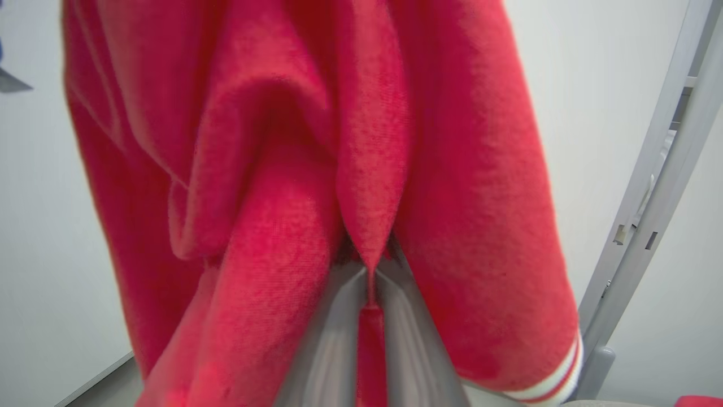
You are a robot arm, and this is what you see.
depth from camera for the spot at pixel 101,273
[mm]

552 millimetres

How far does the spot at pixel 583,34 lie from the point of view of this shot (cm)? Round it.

43 centimetres

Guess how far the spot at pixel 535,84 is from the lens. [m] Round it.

0.47 metres

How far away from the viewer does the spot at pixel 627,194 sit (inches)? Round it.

19 inches

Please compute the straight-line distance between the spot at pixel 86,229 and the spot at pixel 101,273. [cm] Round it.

10 centimetres

